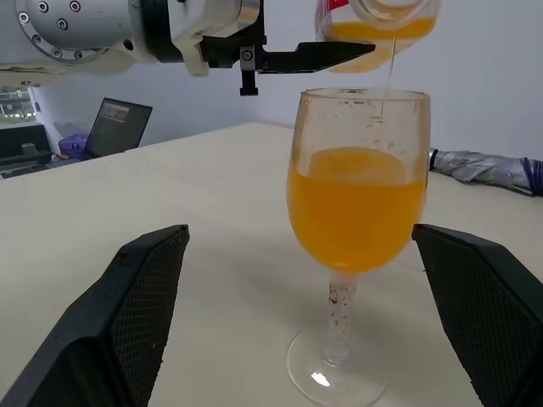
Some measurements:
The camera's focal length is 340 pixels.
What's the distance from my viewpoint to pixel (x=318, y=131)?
15.6cm.
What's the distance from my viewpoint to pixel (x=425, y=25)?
17.0cm.
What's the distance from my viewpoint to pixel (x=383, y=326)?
25.0cm.
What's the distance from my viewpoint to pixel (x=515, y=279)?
6.6cm.
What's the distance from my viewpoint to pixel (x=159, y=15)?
18.5cm.
